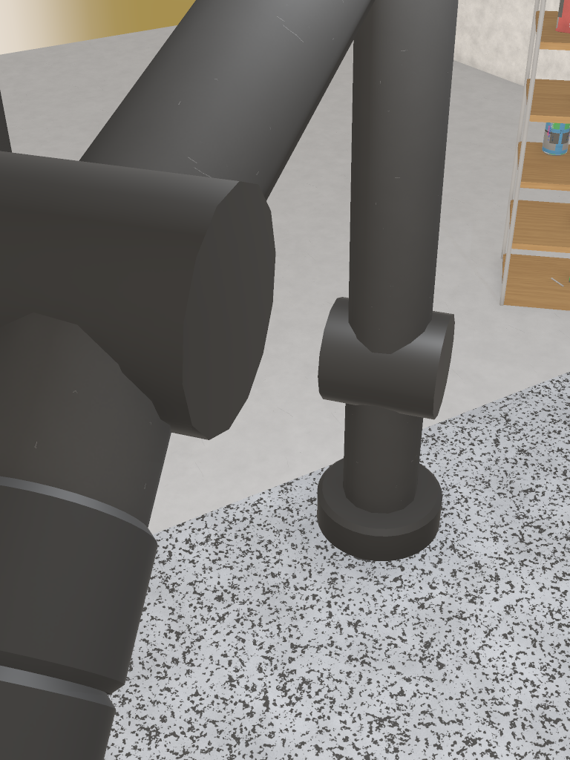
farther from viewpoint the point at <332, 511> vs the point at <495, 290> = the point at <495, 290>
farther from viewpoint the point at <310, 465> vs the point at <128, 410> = the point at <310, 465>
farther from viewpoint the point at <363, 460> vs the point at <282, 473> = the point at <282, 473>
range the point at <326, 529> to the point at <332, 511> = 21 mm
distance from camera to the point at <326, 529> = 763 mm
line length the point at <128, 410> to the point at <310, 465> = 1855 mm
